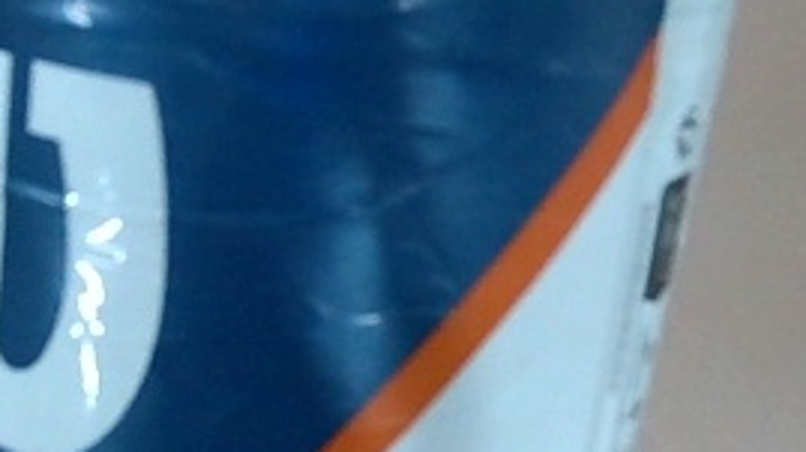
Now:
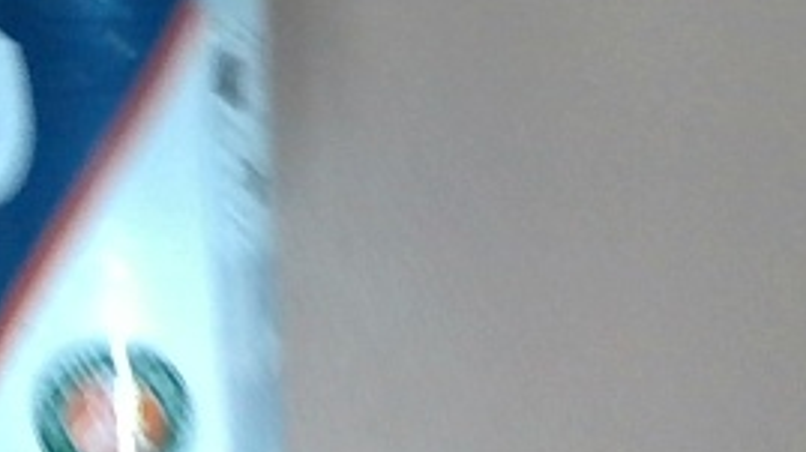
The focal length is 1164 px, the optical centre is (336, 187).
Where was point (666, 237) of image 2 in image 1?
out of view
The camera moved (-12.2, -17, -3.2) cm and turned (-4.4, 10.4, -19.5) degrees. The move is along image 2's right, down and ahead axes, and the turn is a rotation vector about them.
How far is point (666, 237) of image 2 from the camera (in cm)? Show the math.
Match in image 1: out of view, so can't triangulate
Depth ≈ 31.5 cm
